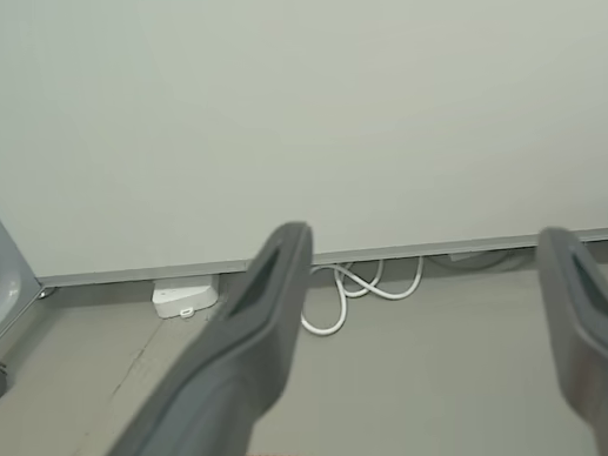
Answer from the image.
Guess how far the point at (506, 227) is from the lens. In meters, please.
about 0.752 metres
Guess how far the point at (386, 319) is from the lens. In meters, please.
about 0.806 metres
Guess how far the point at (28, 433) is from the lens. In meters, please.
about 0.818 metres
